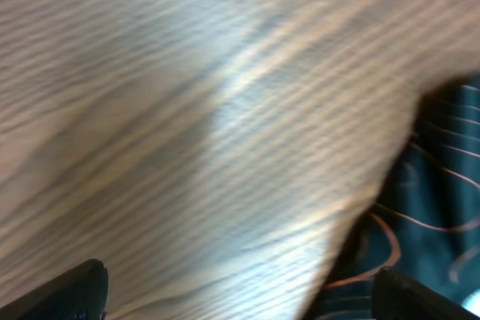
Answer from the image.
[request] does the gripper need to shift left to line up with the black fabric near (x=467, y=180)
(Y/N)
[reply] N.
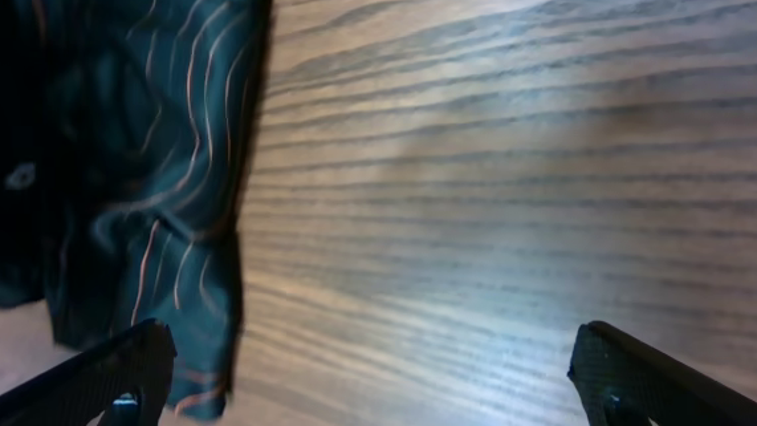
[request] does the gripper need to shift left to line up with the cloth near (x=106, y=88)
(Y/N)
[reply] Y.
